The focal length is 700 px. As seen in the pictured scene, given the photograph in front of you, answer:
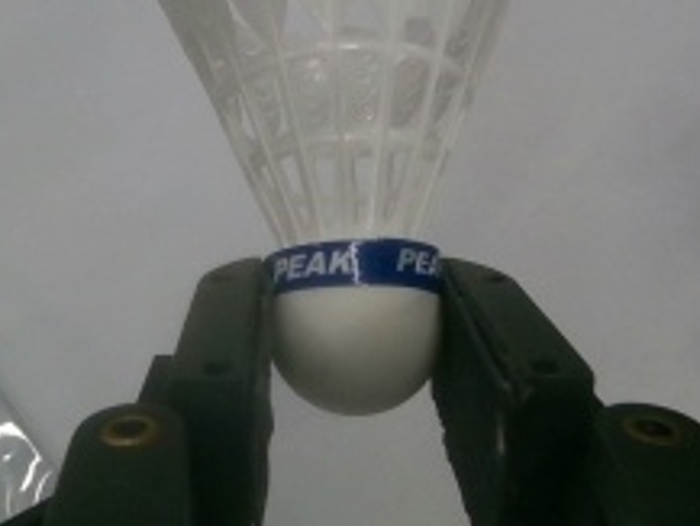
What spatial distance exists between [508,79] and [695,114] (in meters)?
0.11

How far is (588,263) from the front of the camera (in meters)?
0.36

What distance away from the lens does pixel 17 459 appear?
25.3 centimetres

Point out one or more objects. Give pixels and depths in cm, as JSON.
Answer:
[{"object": "cork", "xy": [353, 356], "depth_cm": 9.3}, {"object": "feather skirt", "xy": [350, 66], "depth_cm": 9.2}]

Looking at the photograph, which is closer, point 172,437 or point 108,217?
point 172,437

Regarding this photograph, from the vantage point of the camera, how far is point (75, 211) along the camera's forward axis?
0.29m

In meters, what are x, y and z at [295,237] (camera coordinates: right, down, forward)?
(-0.008, -0.004, 0.097)

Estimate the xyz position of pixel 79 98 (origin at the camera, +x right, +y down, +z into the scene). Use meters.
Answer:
(-0.121, -0.073, 0.303)

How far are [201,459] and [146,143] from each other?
255mm

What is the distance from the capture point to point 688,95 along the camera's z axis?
410mm

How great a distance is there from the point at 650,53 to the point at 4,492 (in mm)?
395

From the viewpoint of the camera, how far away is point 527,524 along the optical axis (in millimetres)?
80

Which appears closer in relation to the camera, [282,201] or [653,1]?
[282,201]

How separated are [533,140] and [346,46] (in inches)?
11.66

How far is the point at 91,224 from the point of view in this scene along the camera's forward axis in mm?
289

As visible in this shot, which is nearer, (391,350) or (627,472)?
(627,472)

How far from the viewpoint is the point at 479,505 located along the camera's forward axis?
0.280 ft

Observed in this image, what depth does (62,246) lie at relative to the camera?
0.28 metres
